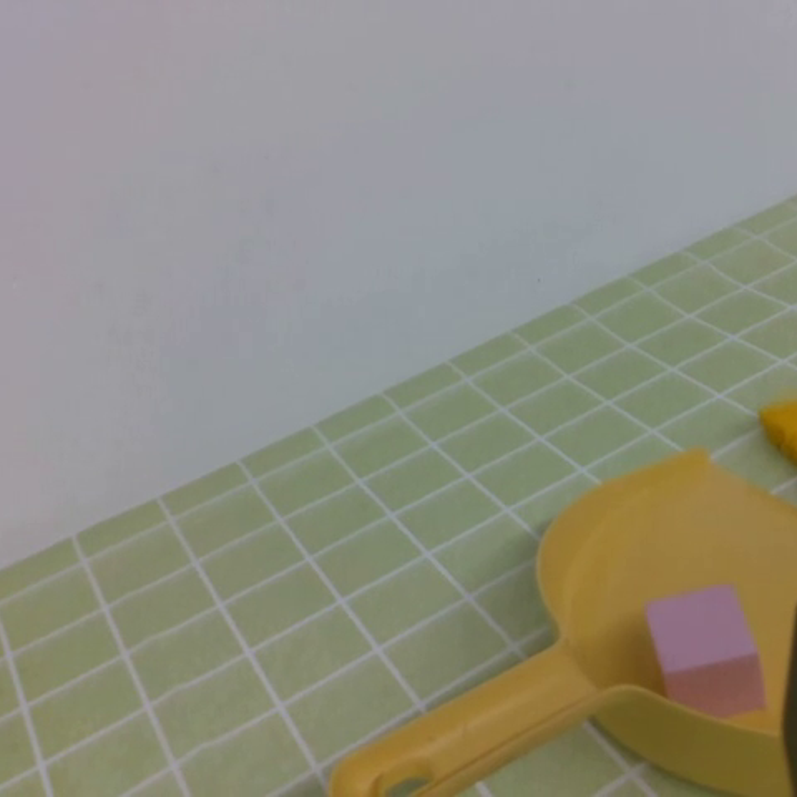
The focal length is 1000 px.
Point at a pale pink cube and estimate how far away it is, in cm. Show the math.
Position in the image: (701, 635)
Edge pixels: (661, 666), (754, 642)
Size in pixels = √((754 − 661)² + (666 − 642)²) = 96 px
Physical size ≈ 3.6 cm
Depth = focal length × physical size ÷ size in pixels = 1000 × 3.6 ÷ 96 = 37.5 cm
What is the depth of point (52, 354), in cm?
51.2
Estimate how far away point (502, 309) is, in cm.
64.8
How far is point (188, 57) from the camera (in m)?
0.48
